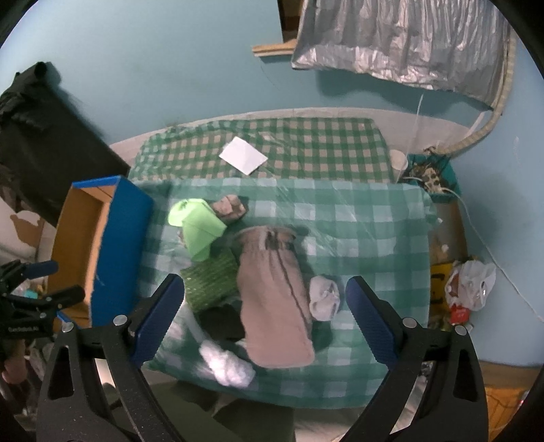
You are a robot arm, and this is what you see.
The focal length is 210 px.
Query: Give me the depth of the spot at pixel (208, 198).
Result: 38.9 cm
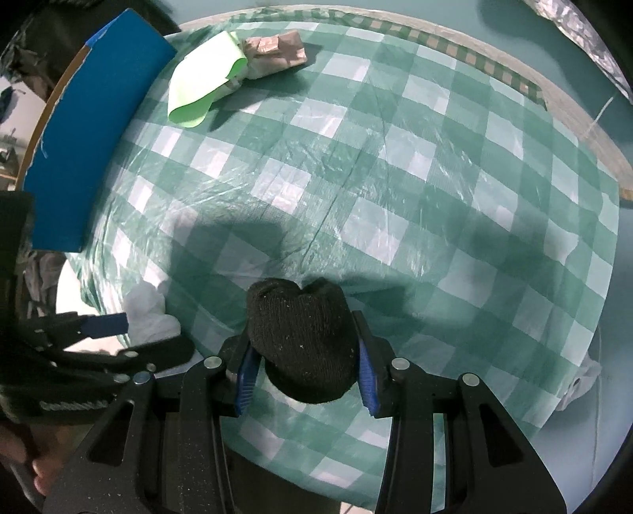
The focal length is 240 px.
Query: Give me the depth of the spot at pixel (166, 110).
Result: 19.7 cm
